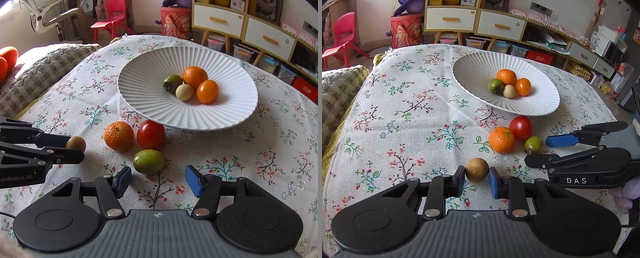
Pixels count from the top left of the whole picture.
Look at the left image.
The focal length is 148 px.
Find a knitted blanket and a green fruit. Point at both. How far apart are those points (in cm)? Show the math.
Knitted blanket: pixel (40, 73), depth ~ 27.0 cm
Green fruit: pixel (149, 161), depth ~ 14.8 cm
Offset in the image plane ~ 35.6 cm
Depth offset = 27.0 - 14.8 = 12.2 cm
Total distance = sqrt(offset in the image plane**2 + depth offset**2) = sqrt(35.6**2 + 12.2**2) = 37.6 cm
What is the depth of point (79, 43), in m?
1.238
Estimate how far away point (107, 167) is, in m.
0.167
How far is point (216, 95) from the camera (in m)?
0.192
